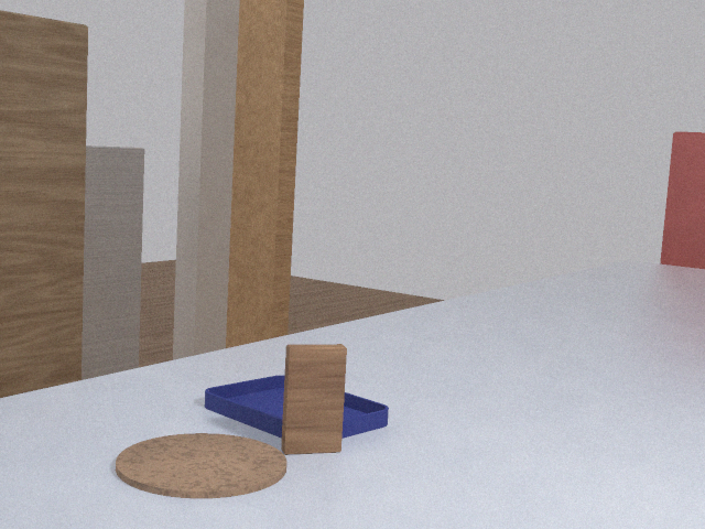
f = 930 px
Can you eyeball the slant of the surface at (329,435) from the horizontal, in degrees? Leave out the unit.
90
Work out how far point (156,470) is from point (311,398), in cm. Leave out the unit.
10.2
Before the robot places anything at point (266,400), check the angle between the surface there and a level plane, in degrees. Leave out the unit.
0
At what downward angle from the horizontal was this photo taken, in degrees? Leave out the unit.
7
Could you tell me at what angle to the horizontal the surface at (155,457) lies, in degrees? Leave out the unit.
0
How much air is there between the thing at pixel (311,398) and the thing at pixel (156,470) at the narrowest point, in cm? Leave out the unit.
0.4
